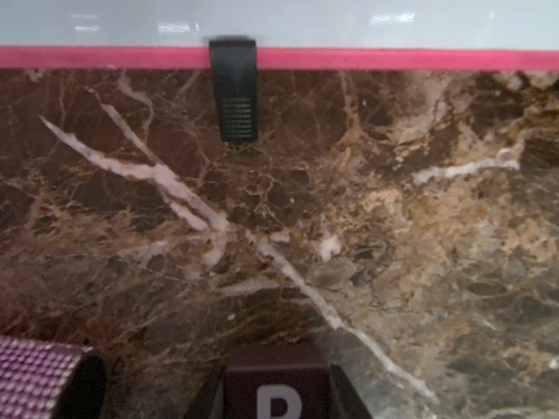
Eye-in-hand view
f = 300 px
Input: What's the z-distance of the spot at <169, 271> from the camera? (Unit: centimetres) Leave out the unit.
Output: 10.5
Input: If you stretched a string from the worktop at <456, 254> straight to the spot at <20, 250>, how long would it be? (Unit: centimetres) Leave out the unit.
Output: 15.6
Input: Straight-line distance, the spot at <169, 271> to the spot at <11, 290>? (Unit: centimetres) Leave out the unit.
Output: 5.4
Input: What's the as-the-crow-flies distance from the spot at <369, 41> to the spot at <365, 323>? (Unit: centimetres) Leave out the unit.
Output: 8.6
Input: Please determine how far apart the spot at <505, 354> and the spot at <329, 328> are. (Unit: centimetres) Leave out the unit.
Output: 6.4
